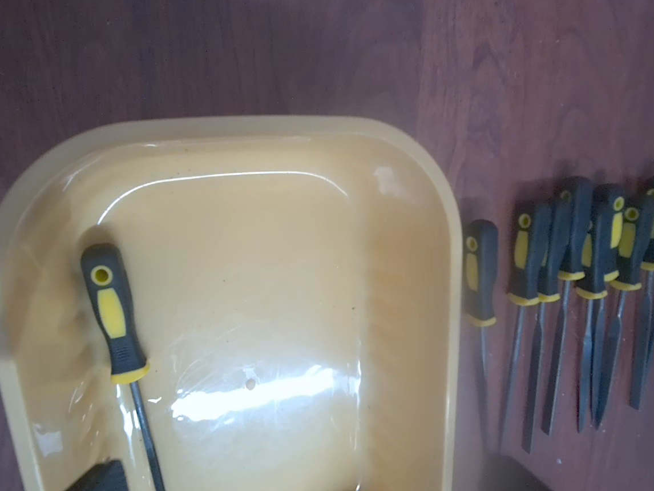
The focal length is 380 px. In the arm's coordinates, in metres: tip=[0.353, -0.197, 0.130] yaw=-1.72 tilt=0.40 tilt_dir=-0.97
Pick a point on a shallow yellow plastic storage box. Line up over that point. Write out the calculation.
Shallow yellow plastic storage box: pixel (282, 226)
Going straight down, the gripper lands at: (244, 312)
Gap right in the picture ≈ 0.021 m
Gap up in the picture ≈ 0.042 m
Picture right, in the arm's axes = (cos(yaw), sin(yaw)) = (cos(-1.72), sin(-1.72)) = (-0.149, -0.989)
Picture up, in the arm's axes = (-sin(yaw), cos(yaw)) = (0.989, -0.149)
Move = gap right × picture right + gap up × picture up = 0.021 × (-0.149, -0.989) + 0.042 × (0.989, -0.149) = (0.038, -0.027) m
Goal = tip + move = (0.353, -0.197) + (0.038, -0.027) = (0.391, -0.224) m
Distance to move = √(0.038² + (-0.027)²) = 0.047 m
Already lined up (within 0.02 m)? 0.047 ≥ 0.02, so no
